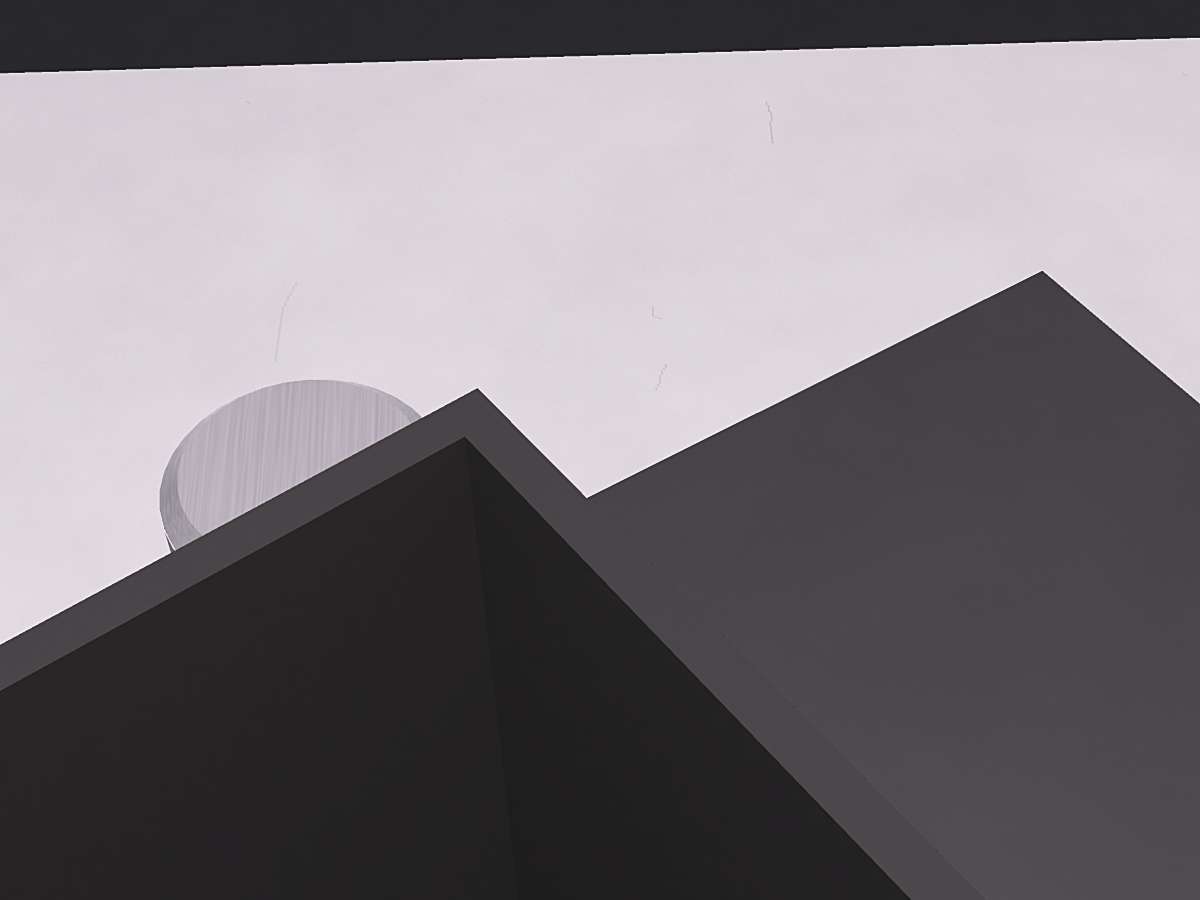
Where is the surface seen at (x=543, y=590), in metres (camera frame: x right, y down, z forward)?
(-0.009, 0.023, 0.326)

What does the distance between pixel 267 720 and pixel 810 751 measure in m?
0.102

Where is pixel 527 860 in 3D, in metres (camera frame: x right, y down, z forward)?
(-0.015, 0.084, 0.410)

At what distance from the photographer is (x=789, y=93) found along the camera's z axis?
2.141 feet

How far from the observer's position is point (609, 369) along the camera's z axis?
1.870 ft

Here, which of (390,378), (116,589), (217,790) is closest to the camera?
(116,589)

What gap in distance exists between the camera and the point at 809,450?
492 mm

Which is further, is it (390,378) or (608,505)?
(390,378)

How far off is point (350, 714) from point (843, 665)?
139mm

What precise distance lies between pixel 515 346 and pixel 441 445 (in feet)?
0.846

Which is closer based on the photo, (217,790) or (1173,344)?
(217,790)

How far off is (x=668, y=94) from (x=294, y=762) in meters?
0.359

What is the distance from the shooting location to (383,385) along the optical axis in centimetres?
56.8

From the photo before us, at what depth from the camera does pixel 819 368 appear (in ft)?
1.863

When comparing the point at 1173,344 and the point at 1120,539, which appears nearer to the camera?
the point at 1120,539

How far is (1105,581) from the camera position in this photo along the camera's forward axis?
46.2 centimetres

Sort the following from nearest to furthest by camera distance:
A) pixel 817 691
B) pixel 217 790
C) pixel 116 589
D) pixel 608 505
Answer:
pixel 116 589 < pixel 217 790 < pixel 817 691 < pixel 608 505

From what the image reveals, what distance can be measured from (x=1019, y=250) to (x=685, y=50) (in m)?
1.522

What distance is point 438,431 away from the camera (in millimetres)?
323

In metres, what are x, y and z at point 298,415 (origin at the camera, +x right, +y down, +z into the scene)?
(-0.057, -0.006, 0.376)

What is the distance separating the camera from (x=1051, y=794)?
1.391ft

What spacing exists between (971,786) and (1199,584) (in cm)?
8.0

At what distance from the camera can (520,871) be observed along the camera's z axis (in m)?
0.419
